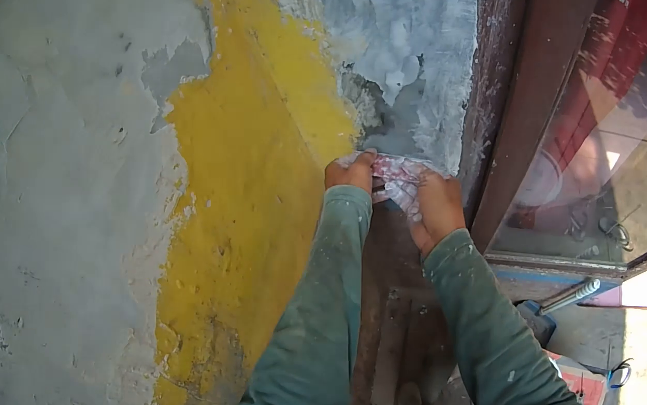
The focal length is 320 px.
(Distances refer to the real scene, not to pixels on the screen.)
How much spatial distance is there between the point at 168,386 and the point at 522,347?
34.6 cm

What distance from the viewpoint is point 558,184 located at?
0.917 m

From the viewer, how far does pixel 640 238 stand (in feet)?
3.333

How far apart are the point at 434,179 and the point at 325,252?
151mm

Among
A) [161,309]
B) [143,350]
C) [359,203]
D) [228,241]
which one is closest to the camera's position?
[143,350]

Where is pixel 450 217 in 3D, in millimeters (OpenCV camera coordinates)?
(138, 15, 332)

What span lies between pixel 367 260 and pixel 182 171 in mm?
761

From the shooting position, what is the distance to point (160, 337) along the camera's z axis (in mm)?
222

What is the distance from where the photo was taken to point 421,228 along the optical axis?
35.7 cm

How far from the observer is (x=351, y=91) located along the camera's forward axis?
0.373 m

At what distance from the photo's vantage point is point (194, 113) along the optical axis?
257mm

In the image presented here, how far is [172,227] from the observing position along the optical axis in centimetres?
24.5

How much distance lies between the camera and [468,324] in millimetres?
293

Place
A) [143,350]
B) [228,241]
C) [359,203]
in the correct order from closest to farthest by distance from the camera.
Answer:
[143,350], [228,241], [359,203]

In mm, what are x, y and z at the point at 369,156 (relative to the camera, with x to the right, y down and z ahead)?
(59, -60, 418)

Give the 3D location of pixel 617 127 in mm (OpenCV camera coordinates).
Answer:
(1827, -579, 1367)

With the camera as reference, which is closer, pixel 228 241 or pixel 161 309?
pixel 161 309

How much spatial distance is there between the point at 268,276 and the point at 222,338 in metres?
0.114

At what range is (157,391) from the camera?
0.208 meters

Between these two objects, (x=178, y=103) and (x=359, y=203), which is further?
(x=359, y=203)

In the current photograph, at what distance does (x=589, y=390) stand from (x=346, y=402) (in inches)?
35.97

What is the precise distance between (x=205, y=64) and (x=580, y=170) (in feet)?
5.768

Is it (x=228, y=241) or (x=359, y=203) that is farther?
(x=359, y=203)
